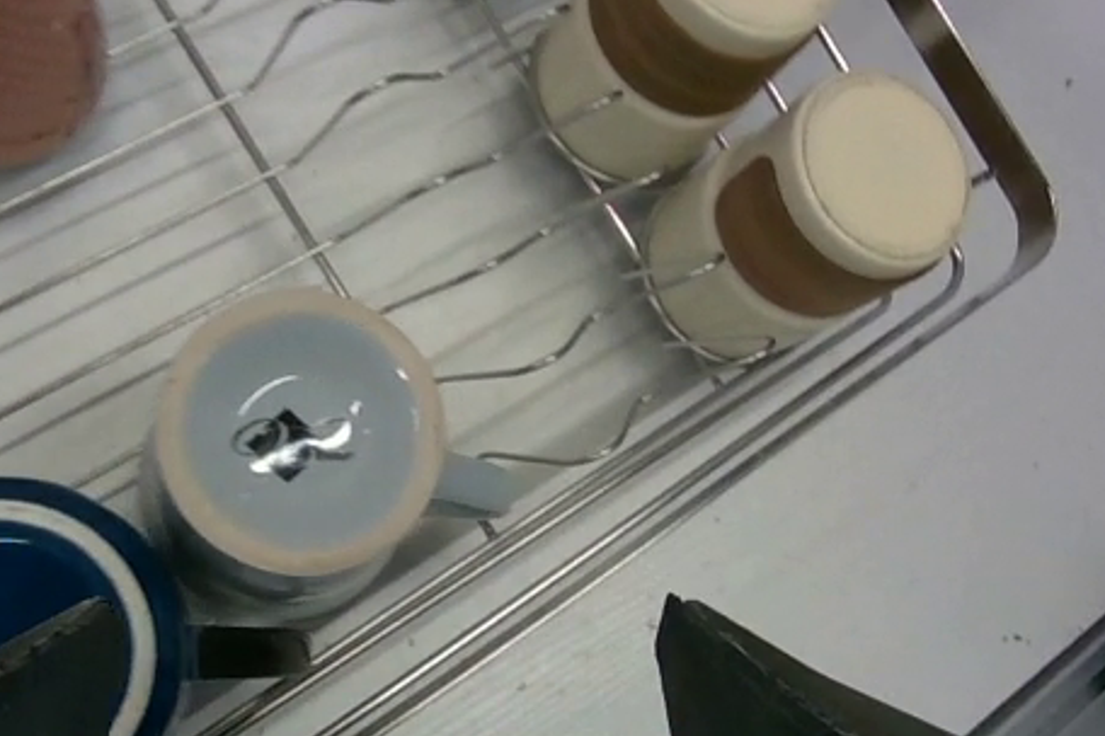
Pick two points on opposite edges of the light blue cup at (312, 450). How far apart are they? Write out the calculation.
True size ≈ 7.6 cm
Edge pixels: (172, 557), (425, 365)
Size in pixels = √((425 − 172)² + (557 − 365)²) = 318 px
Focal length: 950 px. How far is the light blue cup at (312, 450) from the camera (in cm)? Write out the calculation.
Depth = focal length × true size / size in pixels = 950 × 7.6 / 318 = 22.7 cm
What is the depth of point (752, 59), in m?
0.285
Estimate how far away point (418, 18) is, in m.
0.370
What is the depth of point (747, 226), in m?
0.296
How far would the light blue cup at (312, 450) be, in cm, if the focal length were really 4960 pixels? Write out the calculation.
Depth = focal length × true size / size in pixels = 4960 × 7.6 / 318 = 118.5 cm
